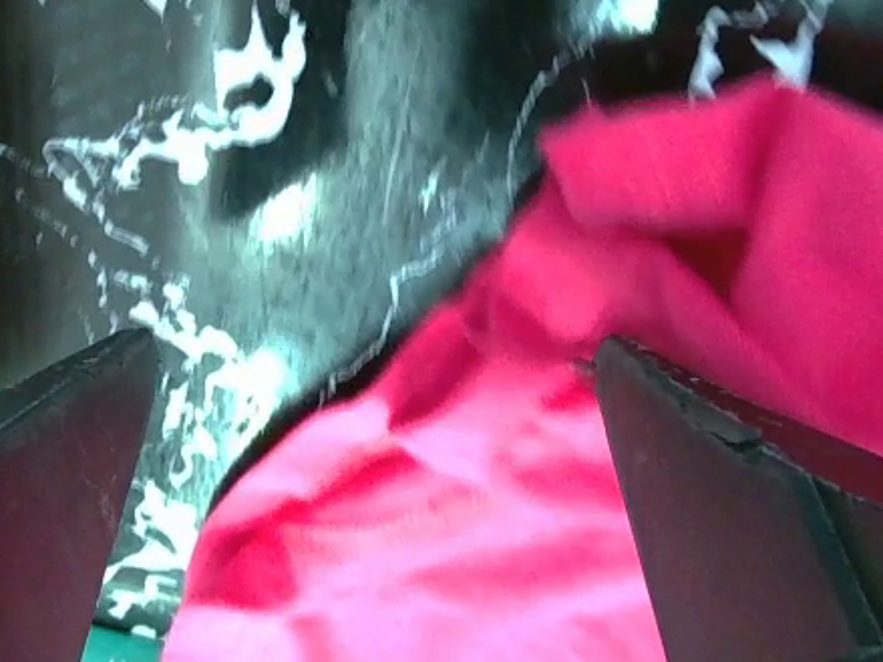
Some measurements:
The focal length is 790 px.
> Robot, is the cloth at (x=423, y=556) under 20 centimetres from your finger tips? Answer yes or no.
yes
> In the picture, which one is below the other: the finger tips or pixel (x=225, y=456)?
pixel (x=225, y=456)
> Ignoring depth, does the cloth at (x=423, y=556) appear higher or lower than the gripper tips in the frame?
lower
